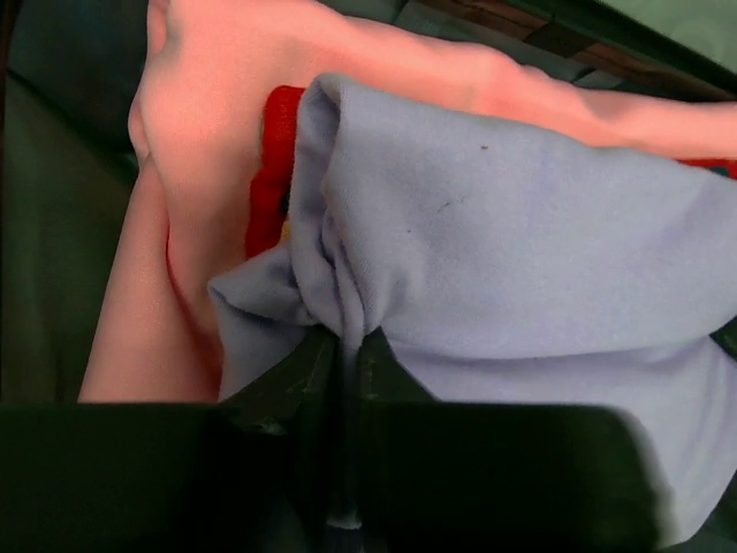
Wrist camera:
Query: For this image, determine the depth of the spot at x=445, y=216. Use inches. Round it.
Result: approximately 5 in
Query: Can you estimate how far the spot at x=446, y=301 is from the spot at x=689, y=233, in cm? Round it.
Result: approximately 12 cm
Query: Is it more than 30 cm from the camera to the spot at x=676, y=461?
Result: no
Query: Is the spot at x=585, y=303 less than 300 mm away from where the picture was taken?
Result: yes
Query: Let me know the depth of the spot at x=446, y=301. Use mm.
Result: approximately 138 mm
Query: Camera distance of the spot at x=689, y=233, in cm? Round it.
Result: approximately 18 cm
